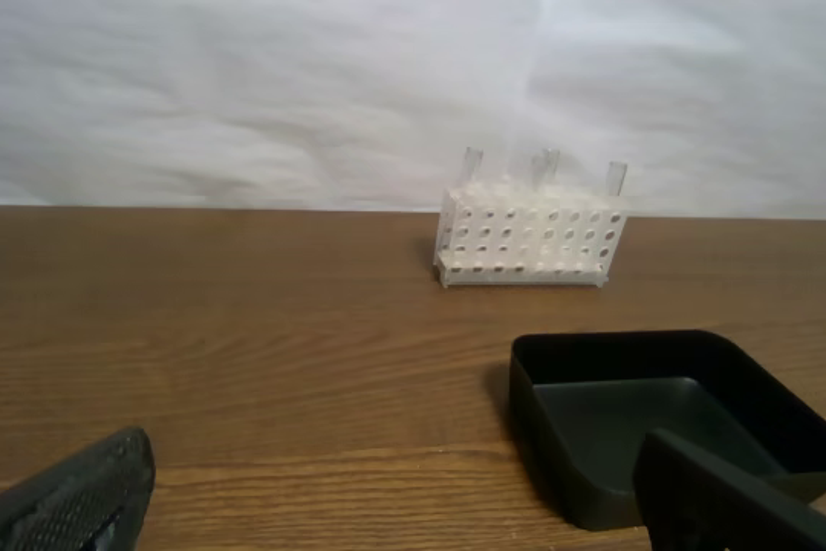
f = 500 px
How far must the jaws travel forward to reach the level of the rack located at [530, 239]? 386 mm
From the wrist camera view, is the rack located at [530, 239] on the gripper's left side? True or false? false
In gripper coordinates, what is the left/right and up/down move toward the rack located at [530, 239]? 125 mm to the right, 109 mm down
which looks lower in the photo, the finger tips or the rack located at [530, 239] the finger tips
